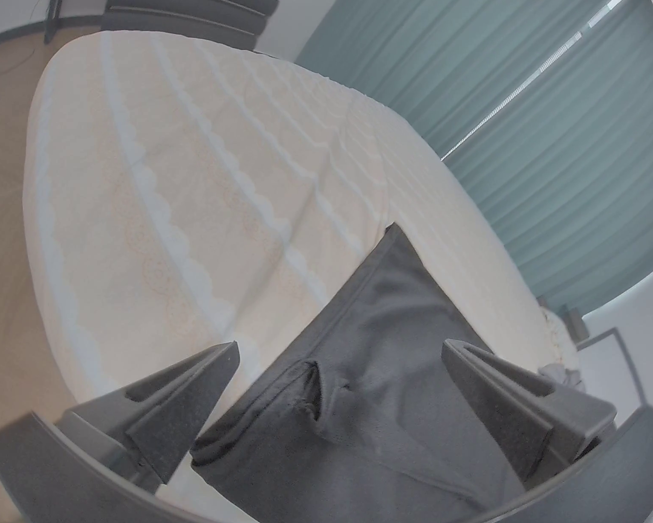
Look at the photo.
Compute the norm of the vector from pixel x=351, y=124 to pixel x=419, y=419. Measure in cm. Reply in plain English. Approximately 51.8 cm.
Is pixel x=351, y=124 farther from the camera than pixel x=419, y=419? Yes
In this image, which is closer: pixel x=394, y=39 or pixel x=261, y=379? Reply in plain English. Pixel x=261, y=379 is nearer.
Which one is more distant from the lens: pixel x=440, y=247 or pixel x=426, y=56? Reply in plain English. Pixel x=426, y=56 sits farther back.
How far does pixel x=274, y=138 lie from the point of view of this shot in cm? Reply in plain English. The depth is 24.6 cm.
Pixel x=261, y=379 is how far from pixel x=440, y=247 in cm? Reply in plain English. Straight line: 36.4 cm.
